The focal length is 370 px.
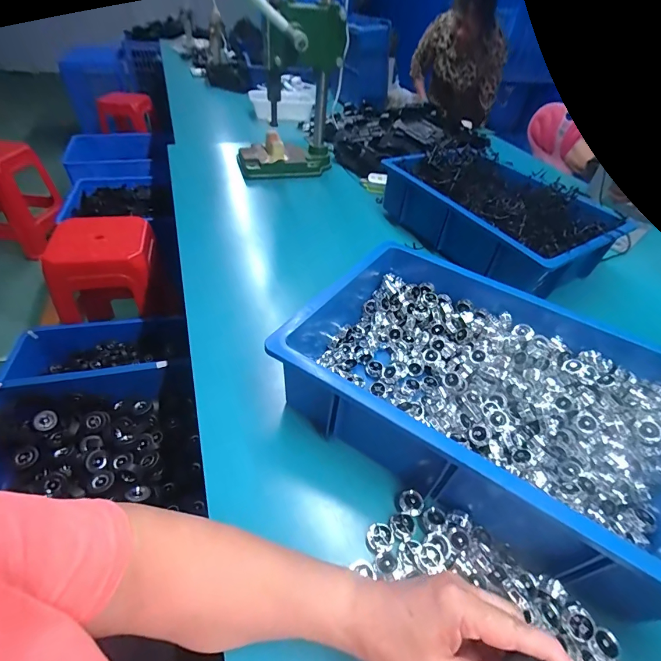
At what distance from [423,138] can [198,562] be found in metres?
1.195

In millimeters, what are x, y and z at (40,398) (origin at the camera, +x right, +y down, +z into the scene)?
(-550, 129, 693)

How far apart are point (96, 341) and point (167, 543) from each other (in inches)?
51.51

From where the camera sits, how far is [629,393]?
0.458m

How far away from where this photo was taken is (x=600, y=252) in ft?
2.420

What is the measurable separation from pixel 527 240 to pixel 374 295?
33.2cm

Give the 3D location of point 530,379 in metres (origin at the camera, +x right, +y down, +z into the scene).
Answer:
(0.258, 0.064, 0.472)

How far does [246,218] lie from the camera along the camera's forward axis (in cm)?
117.0

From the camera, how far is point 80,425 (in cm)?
67.9

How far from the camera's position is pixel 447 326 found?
1.813ft

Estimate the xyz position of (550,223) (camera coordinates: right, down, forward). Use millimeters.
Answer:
(417, -203, 694)

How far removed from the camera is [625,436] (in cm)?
43.0

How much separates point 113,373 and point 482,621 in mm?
704

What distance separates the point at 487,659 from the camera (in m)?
0.260

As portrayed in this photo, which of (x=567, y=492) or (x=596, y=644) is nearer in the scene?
(x=596, y=644)

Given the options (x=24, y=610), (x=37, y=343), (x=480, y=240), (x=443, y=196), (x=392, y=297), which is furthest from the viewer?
(x=37, y=343)

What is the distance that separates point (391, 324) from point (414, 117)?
3.269 ft

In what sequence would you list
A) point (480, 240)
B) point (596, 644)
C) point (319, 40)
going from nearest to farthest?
point (596, 644), point (480, 240), point (319, 40)

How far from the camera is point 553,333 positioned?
20.99 inches

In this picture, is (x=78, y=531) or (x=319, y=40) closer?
(x=78, y=531)

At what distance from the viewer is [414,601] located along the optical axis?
256 millimetres

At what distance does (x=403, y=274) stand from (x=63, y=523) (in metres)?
0.531

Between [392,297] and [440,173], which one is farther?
[440,173]
